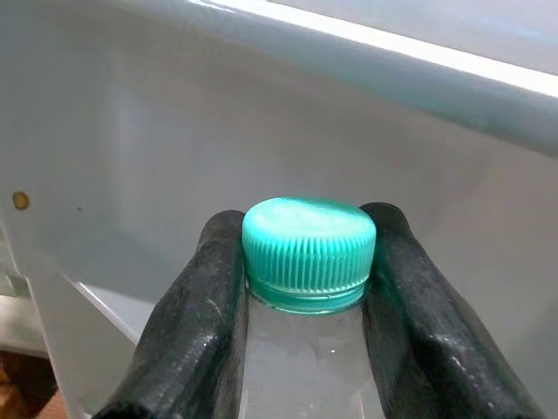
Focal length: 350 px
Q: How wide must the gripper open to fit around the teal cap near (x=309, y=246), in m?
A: Approximately 0.026 m.
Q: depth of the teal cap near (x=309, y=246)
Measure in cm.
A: Approximately 6.8 cm.
